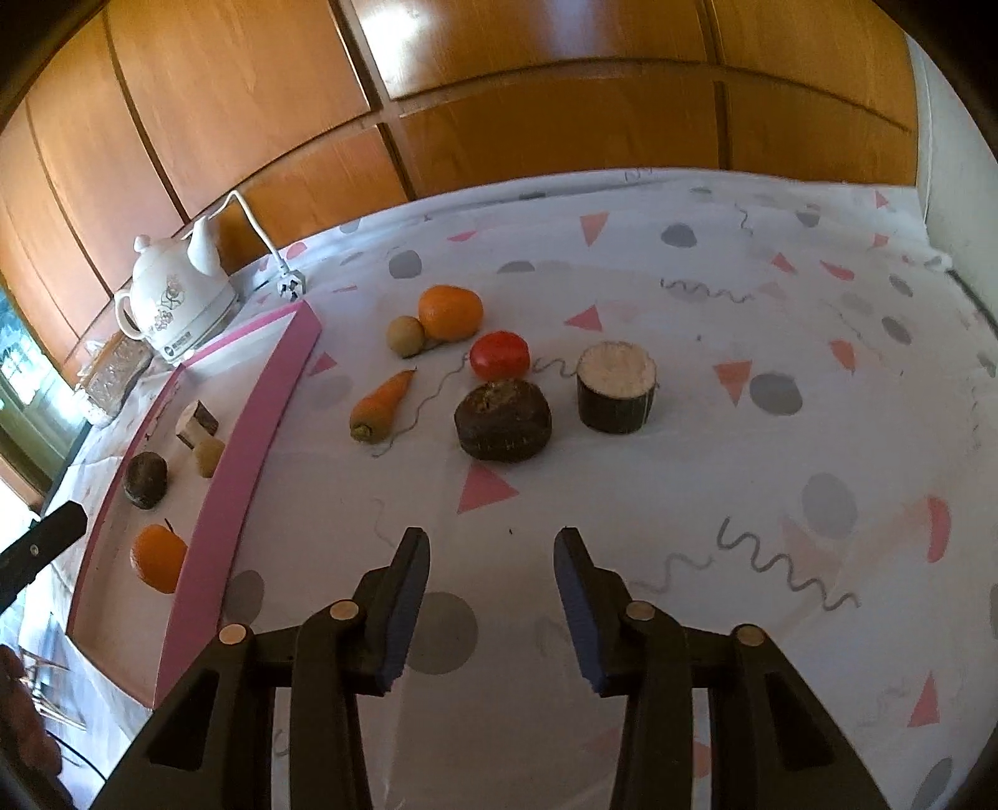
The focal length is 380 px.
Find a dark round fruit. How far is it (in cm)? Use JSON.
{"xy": [504, 420], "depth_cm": 15.5}
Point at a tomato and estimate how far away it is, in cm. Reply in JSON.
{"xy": [500, 356], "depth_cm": 18.6}
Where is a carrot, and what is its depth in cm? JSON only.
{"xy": [372, 417], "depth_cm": 18.3}
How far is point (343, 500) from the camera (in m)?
0.171
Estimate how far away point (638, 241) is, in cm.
25.7
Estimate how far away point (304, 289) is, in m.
0.370
